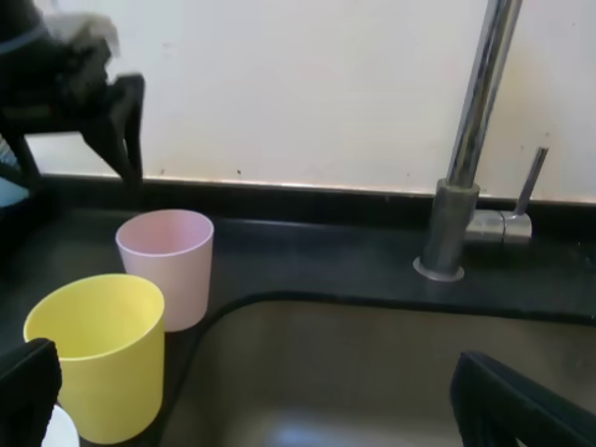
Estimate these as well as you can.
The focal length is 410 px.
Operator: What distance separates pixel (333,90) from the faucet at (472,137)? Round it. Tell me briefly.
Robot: Estimated: 15 cm.
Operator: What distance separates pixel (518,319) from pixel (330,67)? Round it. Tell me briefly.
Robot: Estimated: 30 cm.
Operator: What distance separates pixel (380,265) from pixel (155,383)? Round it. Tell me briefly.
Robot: Estimated: 26 cm.
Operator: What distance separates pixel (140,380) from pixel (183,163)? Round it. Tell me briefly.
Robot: Estimated: 32 cm.
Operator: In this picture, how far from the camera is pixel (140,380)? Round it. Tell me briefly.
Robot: Maybe 22 cm.
